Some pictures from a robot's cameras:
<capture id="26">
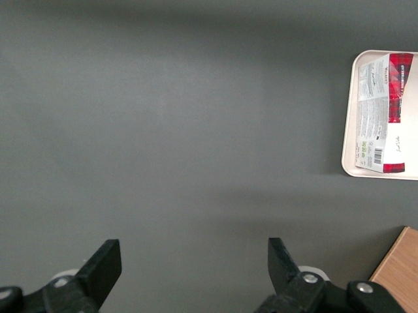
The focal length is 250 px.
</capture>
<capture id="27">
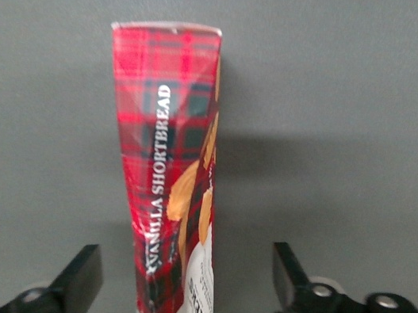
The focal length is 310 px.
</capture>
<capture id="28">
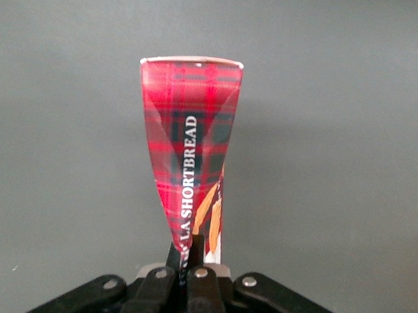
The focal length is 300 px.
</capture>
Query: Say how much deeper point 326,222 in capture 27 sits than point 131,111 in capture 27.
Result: Approx. 13.0 centimeters.
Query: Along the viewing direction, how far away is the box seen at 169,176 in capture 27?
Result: Approx. 11.9 centimeters.
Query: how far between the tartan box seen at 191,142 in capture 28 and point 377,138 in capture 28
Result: Approx. 46.7 centimeters.
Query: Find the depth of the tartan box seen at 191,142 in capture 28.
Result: Approx. 11.2 centimeters.
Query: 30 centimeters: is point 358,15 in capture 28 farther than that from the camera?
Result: Yep.
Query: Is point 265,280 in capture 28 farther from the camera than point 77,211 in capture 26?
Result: Nope.
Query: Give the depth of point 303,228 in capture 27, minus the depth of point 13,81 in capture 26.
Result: -30.7 centimeters.
